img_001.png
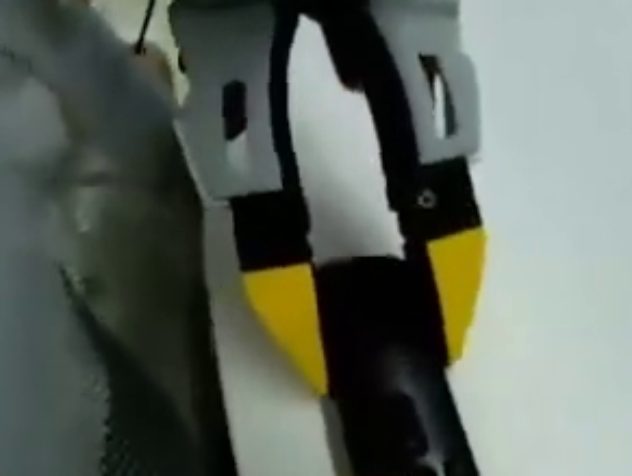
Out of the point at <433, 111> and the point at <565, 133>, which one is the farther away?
the point at <565, 133>
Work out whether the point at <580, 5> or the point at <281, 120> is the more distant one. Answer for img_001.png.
the point at <580, 5>
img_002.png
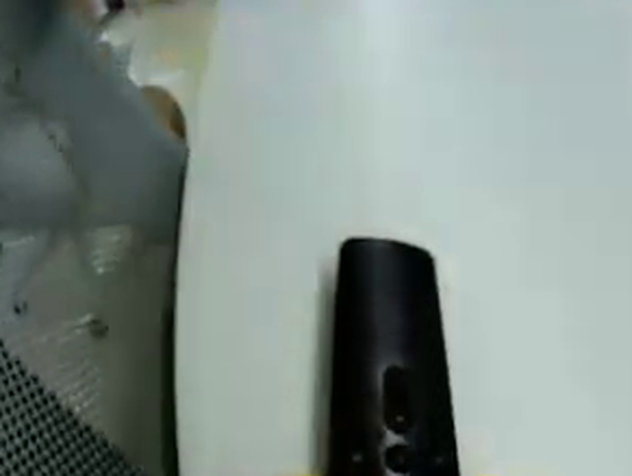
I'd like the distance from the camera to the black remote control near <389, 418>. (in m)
0.109m
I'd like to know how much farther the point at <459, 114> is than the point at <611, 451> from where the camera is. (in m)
0.149m
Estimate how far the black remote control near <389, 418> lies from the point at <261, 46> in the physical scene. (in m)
0.335m
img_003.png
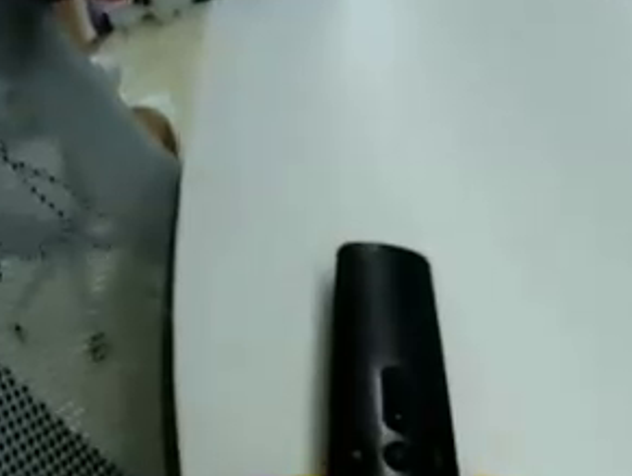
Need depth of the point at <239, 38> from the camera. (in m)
0.435m
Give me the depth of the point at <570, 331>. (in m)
0.148m
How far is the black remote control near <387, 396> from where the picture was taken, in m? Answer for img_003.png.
0.114m
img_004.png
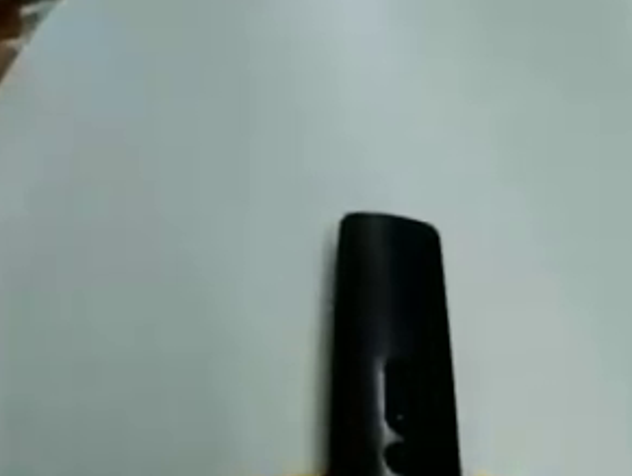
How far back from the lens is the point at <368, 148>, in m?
0.205m
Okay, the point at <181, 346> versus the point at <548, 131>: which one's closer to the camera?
the point at <181, 346>
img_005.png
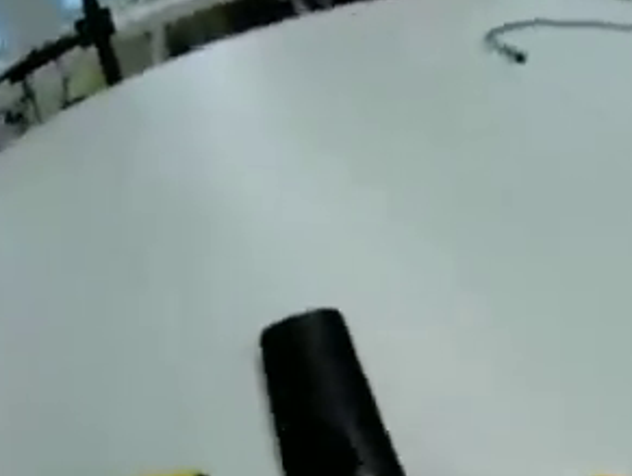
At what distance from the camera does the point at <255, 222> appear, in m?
0.274m
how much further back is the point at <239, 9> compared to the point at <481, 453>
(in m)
1.790m
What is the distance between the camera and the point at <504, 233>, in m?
0.220m
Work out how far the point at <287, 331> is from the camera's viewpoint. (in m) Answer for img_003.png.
0.165m
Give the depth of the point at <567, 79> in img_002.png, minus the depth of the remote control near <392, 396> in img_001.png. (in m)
0.172m
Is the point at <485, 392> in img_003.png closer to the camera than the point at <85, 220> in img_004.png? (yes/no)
yes
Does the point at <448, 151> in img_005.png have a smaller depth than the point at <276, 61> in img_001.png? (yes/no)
no
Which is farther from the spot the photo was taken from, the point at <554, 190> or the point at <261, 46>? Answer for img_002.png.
the point at <261, 46>
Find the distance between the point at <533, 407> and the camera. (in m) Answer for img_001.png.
0.140m
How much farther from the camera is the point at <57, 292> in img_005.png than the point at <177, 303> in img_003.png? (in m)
0.087m
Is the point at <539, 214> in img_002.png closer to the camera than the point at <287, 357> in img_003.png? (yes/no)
no
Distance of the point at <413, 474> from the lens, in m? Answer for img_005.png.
0.138m
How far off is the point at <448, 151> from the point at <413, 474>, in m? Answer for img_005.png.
0.216m
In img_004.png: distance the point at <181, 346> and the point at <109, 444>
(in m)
0.044m
